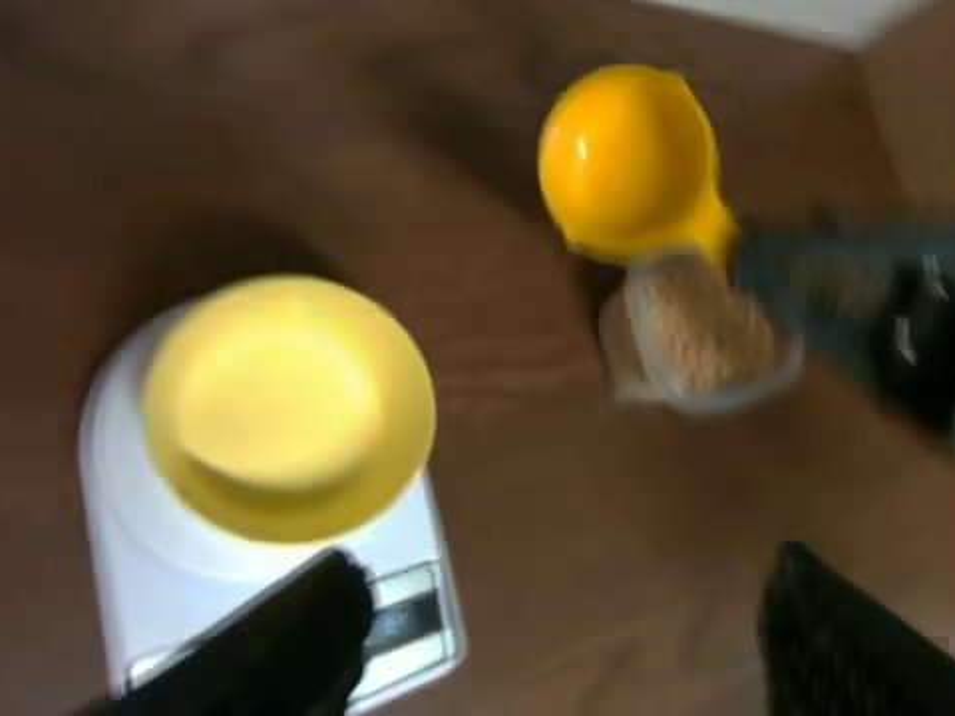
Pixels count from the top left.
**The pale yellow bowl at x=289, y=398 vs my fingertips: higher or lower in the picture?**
higher

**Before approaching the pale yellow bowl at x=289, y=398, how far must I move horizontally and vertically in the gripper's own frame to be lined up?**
136 mm left and 82 mm down

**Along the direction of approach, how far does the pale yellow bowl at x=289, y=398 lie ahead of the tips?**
approximately 200 mm

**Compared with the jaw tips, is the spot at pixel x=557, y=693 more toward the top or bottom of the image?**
bottom

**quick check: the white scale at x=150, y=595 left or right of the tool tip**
left

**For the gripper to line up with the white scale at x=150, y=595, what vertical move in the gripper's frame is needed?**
145 mm down

